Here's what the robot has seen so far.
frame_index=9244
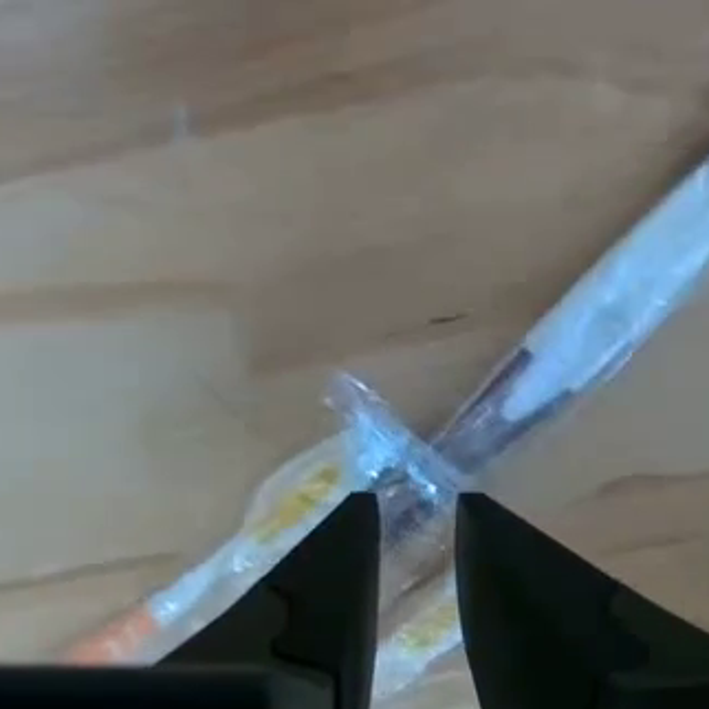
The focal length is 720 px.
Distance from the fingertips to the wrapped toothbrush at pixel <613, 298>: 2.3 in.
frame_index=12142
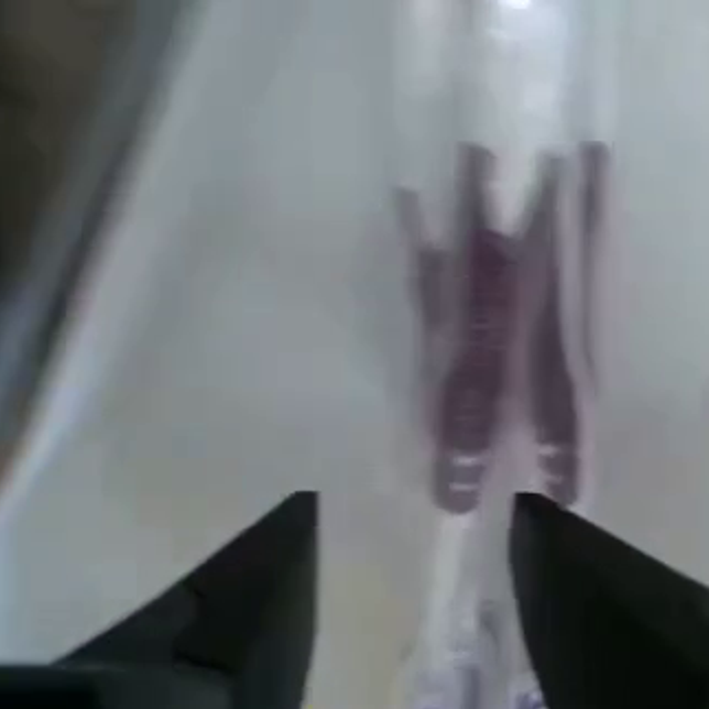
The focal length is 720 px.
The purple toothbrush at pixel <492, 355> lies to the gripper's right.
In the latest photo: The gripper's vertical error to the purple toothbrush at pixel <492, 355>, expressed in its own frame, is 0.9 in up.
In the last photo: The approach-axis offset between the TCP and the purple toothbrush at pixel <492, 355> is 0.6 in.
